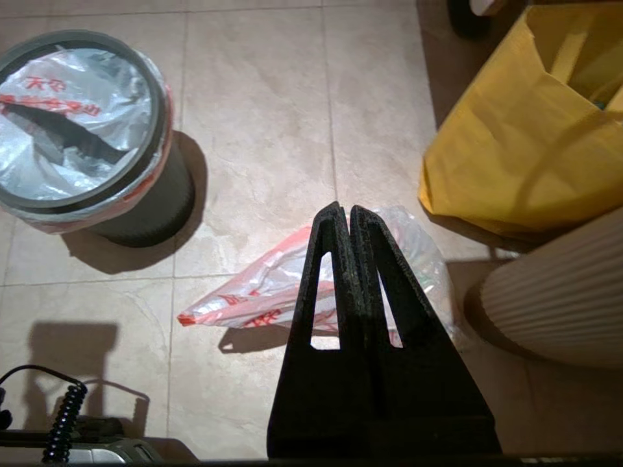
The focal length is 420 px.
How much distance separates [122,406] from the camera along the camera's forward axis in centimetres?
69.1

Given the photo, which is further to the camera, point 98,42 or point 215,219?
point 215,219

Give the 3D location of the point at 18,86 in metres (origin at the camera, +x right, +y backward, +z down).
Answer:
(-0.395, -0.564, -0.199)

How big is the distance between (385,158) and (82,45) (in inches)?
21.16

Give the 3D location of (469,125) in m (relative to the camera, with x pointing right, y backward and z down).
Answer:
(0.235, -0.610, -0.161)

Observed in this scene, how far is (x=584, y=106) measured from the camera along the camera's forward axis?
44.1cm

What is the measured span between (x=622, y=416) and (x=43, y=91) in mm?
1033

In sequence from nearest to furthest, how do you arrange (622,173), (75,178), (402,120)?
1. (622,173)
2. (75,178)
3. (402,120)

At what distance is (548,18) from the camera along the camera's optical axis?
489 millimetres

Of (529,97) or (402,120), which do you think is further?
(402,120)

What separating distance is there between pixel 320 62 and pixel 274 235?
0.389 metres

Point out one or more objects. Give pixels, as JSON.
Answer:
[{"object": "full trash bag", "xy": [251, 294]}]

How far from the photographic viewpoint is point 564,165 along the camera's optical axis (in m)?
0.511

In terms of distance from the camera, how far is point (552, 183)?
0.544 m

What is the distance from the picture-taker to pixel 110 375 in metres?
0.706

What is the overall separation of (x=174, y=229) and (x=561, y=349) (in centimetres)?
63.8

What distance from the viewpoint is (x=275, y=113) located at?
0.848 meters

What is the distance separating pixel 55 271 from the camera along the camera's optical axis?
76.0cm
